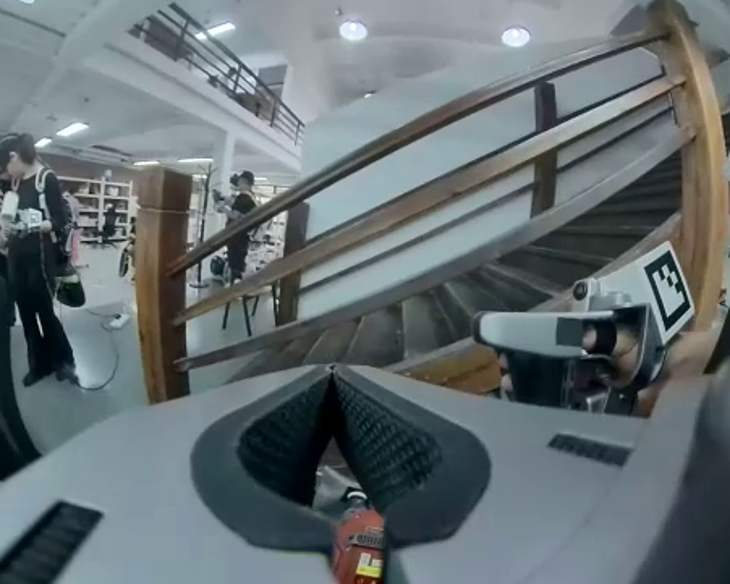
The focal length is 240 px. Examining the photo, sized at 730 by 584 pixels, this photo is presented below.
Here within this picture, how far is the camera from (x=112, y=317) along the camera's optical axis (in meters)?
1.725

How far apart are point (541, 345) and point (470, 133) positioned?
2.274 meters

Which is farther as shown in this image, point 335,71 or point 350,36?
point 335,71

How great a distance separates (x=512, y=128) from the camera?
1.705m

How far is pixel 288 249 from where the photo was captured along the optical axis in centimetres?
211.5

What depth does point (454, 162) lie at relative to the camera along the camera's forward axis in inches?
73.03

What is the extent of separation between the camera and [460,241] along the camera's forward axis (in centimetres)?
201.1

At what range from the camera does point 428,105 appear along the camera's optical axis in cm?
179.3

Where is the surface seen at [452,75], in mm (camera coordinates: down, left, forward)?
(-1934, -895, 1696)

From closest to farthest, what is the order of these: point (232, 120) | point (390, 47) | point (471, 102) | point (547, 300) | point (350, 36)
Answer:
point (471, 102) < point (547, 300) < point (232, 120) < point (350, 36) < point (390, 47)

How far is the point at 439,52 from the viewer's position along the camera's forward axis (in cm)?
409.8

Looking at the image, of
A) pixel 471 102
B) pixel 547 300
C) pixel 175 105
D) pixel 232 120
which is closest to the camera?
pixel 471 102

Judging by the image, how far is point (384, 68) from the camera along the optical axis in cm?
440.7

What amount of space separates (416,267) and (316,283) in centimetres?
93.3

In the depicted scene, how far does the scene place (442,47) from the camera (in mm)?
3964

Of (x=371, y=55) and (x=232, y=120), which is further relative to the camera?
(x=371, y=55)

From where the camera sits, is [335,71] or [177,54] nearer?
[177,54]

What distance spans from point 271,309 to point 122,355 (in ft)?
5.157

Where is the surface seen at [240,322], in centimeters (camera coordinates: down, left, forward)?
(35.5, 127.4, 236.3)

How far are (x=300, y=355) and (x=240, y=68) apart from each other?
4775 millimetres

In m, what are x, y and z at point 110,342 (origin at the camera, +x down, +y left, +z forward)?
(0.547, 2.107, 1.457)

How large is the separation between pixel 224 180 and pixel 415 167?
9.555 feet

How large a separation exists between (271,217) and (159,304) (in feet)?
1.974
